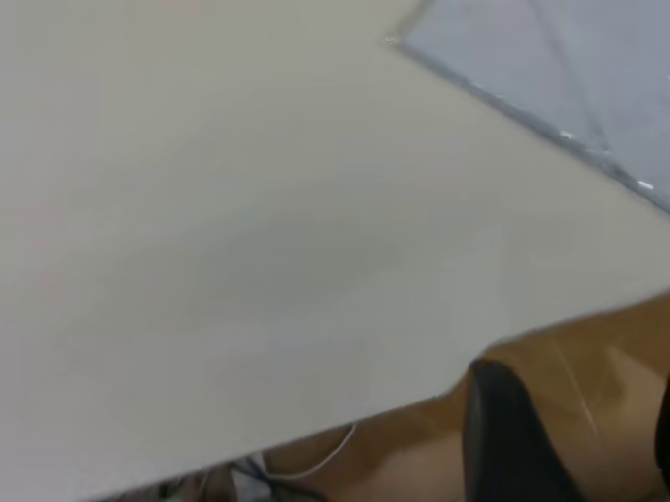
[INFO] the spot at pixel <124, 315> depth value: 44.9 cm
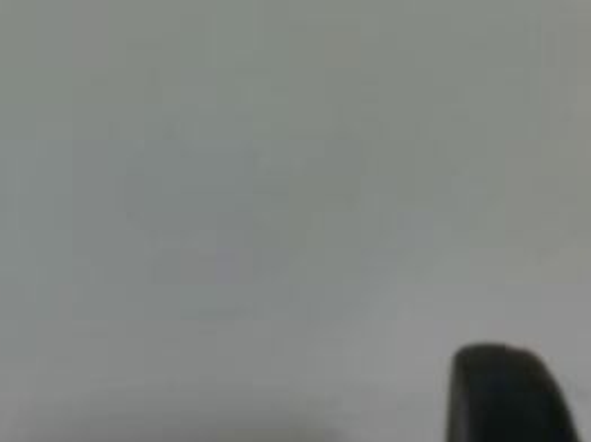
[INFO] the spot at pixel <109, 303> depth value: 44.0 cm
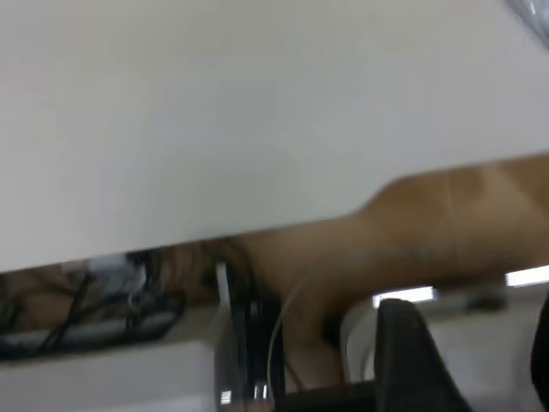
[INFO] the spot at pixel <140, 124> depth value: 40.8 cm
